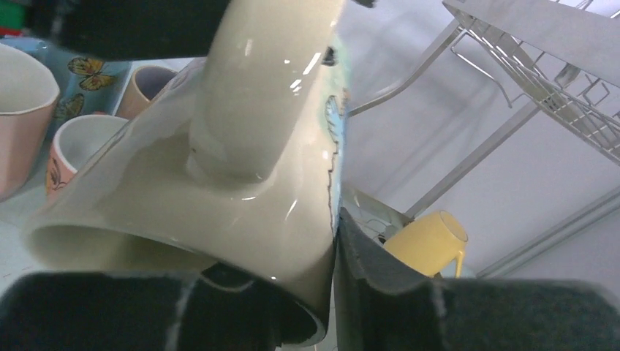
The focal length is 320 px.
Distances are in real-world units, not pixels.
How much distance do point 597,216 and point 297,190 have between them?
33.04 inches

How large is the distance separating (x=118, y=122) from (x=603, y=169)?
0.837m

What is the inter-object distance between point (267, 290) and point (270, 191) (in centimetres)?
2.9

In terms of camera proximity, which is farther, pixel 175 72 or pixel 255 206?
pixel 175 72

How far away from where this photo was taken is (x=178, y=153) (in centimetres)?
9.2

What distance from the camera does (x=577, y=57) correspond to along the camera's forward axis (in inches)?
7.50

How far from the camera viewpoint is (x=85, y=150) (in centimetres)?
25.6

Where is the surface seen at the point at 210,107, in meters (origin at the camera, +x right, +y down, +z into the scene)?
(-0.025, -0.017, 0.076)

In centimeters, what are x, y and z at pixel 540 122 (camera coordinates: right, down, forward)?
(42.9, -10.0, 58.7)

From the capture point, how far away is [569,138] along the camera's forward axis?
23.60 inches

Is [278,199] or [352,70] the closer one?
[278,199]

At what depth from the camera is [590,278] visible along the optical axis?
62.9 cm

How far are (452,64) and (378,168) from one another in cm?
24.2

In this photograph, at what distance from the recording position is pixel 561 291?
34 millimetres

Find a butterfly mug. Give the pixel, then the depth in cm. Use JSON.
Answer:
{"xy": [80, 77], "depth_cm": 28.5}

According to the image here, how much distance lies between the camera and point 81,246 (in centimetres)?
11.6

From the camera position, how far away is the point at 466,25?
33.5 centimetres

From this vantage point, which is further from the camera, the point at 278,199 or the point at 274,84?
the point at 278,199

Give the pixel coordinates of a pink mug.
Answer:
[22, 103]
